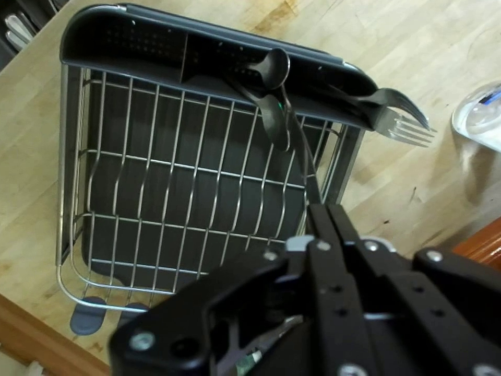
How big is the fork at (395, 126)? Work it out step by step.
Real size ≈ 5.7 cm
Edge pixels: (376, 117), (430, 142)
Apparent size = √((430 - 376)² + (142 - 117)²) = 60 px
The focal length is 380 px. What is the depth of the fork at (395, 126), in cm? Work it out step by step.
Distance = focal length · real size / apparent size = 380 · 5.7 / 60 = 36.1 cm
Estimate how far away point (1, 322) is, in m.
1.732
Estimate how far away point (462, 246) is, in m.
0.494
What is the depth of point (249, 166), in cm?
50.6
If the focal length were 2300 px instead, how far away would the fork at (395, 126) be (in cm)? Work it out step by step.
Distance = focal length · real size / apparent size = 2300 · 5.7 / 60 = 218.5 cm
